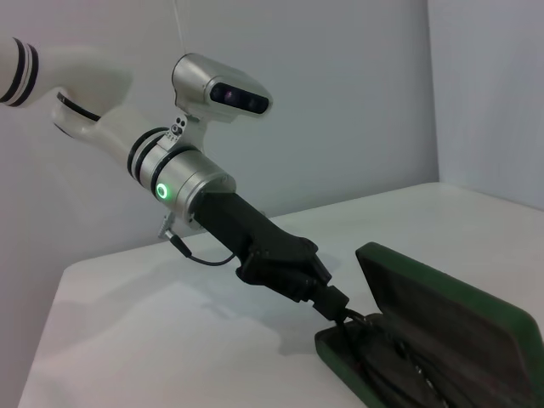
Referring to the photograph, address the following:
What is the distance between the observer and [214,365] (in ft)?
1.447

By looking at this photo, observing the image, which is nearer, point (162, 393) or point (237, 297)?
point (162, 393)

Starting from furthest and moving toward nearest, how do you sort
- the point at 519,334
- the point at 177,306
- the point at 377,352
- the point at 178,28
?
the point at 178,28, the point at 177,306, the point at 377,352, the point at 519,334

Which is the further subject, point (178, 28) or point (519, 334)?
point (178, 28)

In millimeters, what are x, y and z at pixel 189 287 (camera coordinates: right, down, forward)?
(-102, 96, 599)

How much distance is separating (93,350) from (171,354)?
0.081 metres

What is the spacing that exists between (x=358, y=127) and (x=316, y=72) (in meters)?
0.116

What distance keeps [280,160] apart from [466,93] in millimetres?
298

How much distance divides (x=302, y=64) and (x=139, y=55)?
24.0cm

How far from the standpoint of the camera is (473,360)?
0.344 m

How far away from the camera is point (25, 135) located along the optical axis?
2.277 feet

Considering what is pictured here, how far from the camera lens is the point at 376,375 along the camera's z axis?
373mm

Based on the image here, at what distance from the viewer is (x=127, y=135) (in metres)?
0.456

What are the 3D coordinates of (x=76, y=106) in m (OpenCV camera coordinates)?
(-0.179, -0.088, 0.463)

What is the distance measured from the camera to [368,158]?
0.872m

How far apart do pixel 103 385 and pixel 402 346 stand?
24.7 cm

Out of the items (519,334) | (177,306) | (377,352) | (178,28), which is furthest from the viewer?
(178,28)

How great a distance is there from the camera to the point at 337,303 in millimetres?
414

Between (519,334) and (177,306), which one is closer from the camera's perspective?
(519,334)

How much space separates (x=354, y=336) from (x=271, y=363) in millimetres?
75

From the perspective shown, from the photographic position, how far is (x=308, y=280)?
398 mm

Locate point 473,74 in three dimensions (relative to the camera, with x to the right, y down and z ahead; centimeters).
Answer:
(28.6, -19.2, 75.8)

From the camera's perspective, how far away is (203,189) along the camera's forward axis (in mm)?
425
